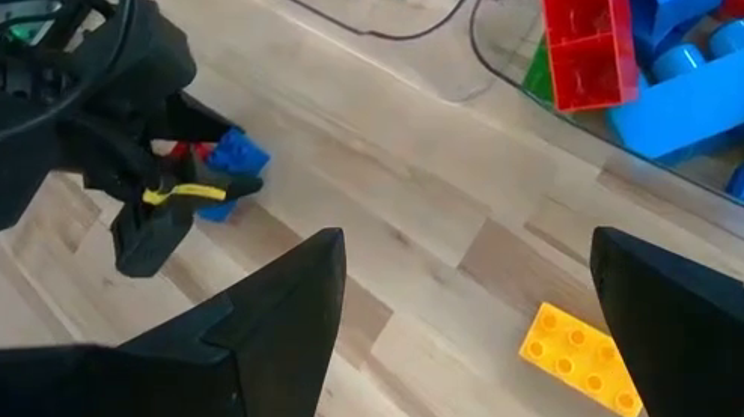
Q1. Would packing the small blue brick located at (705, 103) away shrink the tally of items right of the gripper in the camera's view?
A1. yes

Q2. Relative to the yellow brick located at (567, 348), is the camera's pointing error a rightward one?
A2. no

Q3. For an observer opposite the camera and looking at it, does the small blue brick located at (705, 103) appear to the left of the yellow brick located at (567, 348)?
A3. yes

